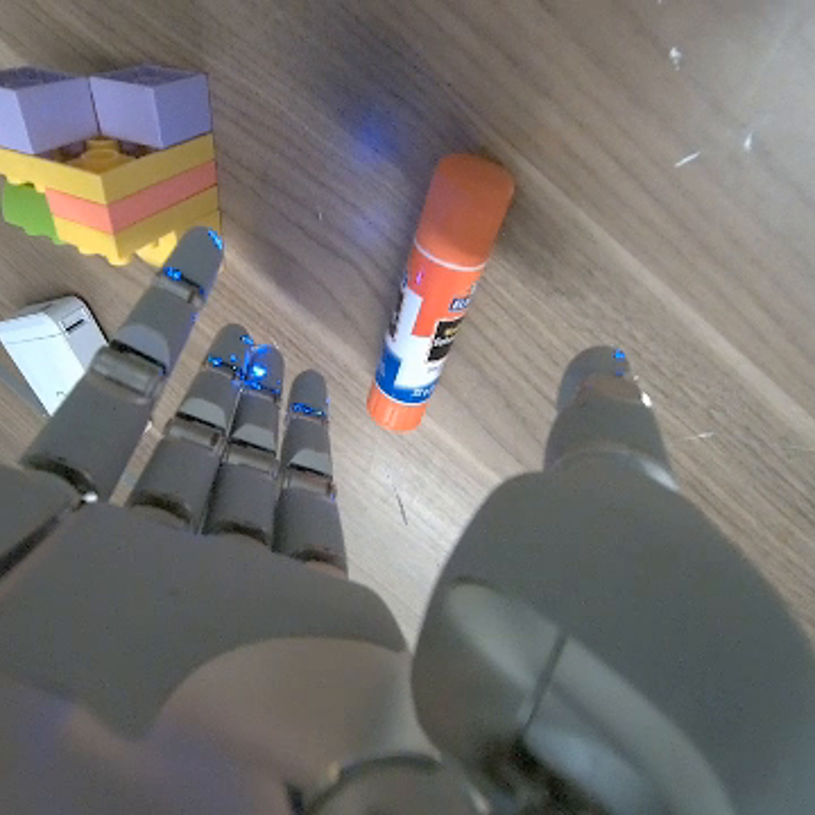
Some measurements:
At full length, the glue stick measures close to 4 in.
The range from the camera to the glue stick is 7 in.
The physical width of the glue stick comes out to 1 in.
